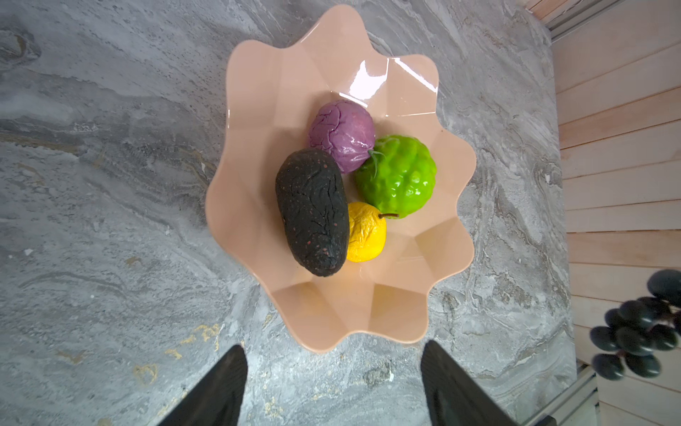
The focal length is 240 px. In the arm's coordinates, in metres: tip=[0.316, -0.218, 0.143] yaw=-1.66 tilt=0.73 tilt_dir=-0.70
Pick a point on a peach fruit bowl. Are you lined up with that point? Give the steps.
Peach fruit bowl: at (372, 299)
Spot straight below the gripper: (280, 314)
Error right in the image ≈ 0.092 m
Error up in the image ≈ -0.003 m
Image right, in the arm's axes = (cos(yaw), sin(yaw)) = (cos(-1.66), sin(-1.66)) = (-0.089, -0.996)
Image up, in the arm's axes = (-sin(yaw), cos(yaw)) = (0.996, -0.089)
Move = error right × image right + error up × image up = 0.092 × (-0.089, -0.996) + (-0.003) × (0.996, -0.089) = (-0.011, -0.091) m
New position = tip + move = (0.316, -0.218) + (-0.011, -0.091) = (0.305, -0.309) m
Distance to move = √((-0.011)² + (-0.091)²) = 0.092 m
Lined up (within 0.02 m)? 0.092 ≥ 0.02, so no
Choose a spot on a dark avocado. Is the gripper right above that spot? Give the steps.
Dark avocado: at (310, 192)
Spot straight below the gripper: (280, 314)
Error right in the image ≈ 0.017 m
Error up in the image ≈ 0.076 m
Image right, in the arm's axes = (cos(yaw), sin(yaw)) = (cos(-1.66), sin(-1.66)) = (-0.089, -0.996)
Image up, in the arm's axes = (-sin(yaw), cos(yaw)) = (0.996, -0.089)
Move = error right × image right + error up × image up = 0.017 × (-0.089, -0.996) + 0.076 × (0.996, -0.089) = (0.074, -0.024) m
New position = tip + move = (0.316, -0.218) + (0.074, -0.024) = (0.390, -0.242) m
Distance to move = √(0.074² + (-0.024)²) = 0.078 m
Lined up (within 0.02 m)? 0.078 ≥ 0.02, so no
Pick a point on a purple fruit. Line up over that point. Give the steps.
Purple fruit: at (341, 134)
Spot straight below the gripper: (280, 314)
Error right in the image ≈ 0.046 m
Error up in the image ≈ 0.125 m
Image right, in the arm's axes = (cos(yaw), sin(yaw)) = (cos(-1.66), sin(-1.66)) = (-0.089, -0.996)
Image up, in the arm's axes = (-sin(yaw), cos(yaw)) = (0.996, -0.089)
Move = error right × image right + error up × image up = 0.046 × (-0.089, -0.996) + 0.125 × (0.996, -0.089) = (0.120, -0.057) m
New position = tip + move = (0.316, -0.218) + (0.120, -0.057) = (0.436, -0.275) m
Distance to move = √(0.120² + (-0.057)²) = 0.133 m
Lined up before the move (within 0.02 m)? 0.133 ≥ 0.02, so no
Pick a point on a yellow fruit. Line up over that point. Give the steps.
Yellow fruit: at (367, 222)
Spot straight below the gripper: (280, 314)
Error right in the image ≈ 0.072 m
Error up in the image ≈ 0.060 m
Image right, in the arm's axes = (cos(yaw), sin(yaw)) = (cos(-1.66), sin(-1.66)) = (-0.089, -0.996)
Image up, in the arm's axes = (-sin(yaw), cos(yaw)) = (0.996, -0.089)
Move = error right × image right + error up × image up = 0.072 × (-0.089, -0.996) + 0.060 × (0.996, -0.089) = (0.053, -0.077) m
New position = tip + move = (0.316, -0.218) + (0.053, -0.077) = (0.369, -0.295) m
Distance to move = √(0.053² + (-0.077)²) = 0.093 m
Lined up before the move (within 0.02 m)? 0.093 ≥ 0.02, so no
